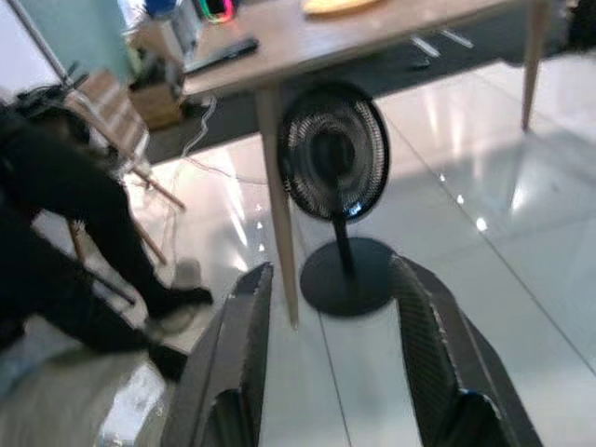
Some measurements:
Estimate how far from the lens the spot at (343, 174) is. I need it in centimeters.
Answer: ~86.1 centimetres.
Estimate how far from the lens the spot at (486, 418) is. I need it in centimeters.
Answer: ~6.3 centimetres.
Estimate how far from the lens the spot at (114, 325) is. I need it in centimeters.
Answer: ~86.2 centimetres.
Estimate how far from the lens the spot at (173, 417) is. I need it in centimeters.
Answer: ~6.2 centimetres.
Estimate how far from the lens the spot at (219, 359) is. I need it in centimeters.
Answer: ~6.9 centimetres.
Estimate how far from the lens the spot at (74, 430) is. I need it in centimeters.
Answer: ~57.6 centimetres.
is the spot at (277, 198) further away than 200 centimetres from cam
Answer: No.
